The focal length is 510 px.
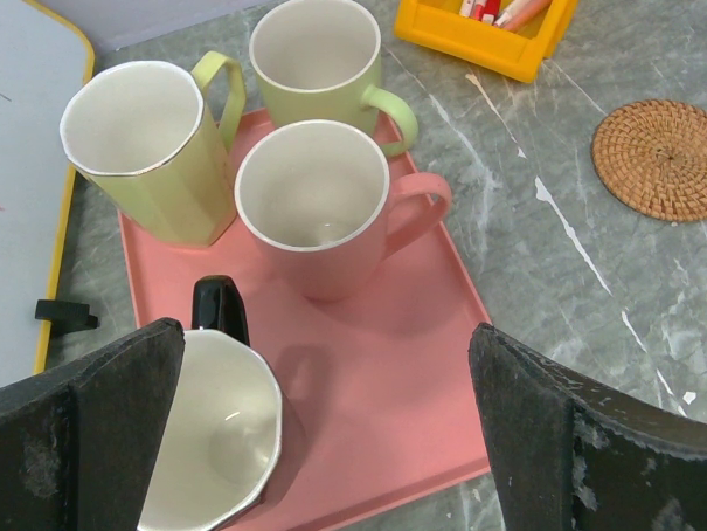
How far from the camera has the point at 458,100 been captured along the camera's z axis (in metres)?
0.414

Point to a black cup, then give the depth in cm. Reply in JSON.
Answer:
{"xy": [213, 443], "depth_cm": 29.9}

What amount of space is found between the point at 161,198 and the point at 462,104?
0.252m

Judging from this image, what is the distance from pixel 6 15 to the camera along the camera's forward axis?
1.248ft

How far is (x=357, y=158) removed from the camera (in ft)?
0.944

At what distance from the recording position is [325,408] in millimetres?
317

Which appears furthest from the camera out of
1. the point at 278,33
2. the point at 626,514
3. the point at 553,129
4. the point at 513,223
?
the point at 553,129

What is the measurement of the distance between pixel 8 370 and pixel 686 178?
47.3 centimetres

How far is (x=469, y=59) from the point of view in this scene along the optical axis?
39.8 centimetres

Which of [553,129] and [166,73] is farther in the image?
[553,129]

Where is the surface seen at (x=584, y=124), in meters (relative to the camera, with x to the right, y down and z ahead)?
(0.181, -0.110, 0.397)

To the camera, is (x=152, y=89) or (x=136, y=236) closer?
(x=152, y=89)

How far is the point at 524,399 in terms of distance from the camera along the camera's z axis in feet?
0.339

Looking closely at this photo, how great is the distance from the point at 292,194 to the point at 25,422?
251mm

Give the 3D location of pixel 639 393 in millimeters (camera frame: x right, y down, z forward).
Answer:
(177, 79, 311)

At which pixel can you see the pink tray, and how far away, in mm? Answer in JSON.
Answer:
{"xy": [399, 385], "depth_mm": 320}

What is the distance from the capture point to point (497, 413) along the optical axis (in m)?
0.121

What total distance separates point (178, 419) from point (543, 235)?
0.879 ft

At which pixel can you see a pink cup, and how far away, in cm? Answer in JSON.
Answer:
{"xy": [314, 185], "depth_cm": 31.7}

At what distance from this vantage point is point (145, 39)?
0.468 meters
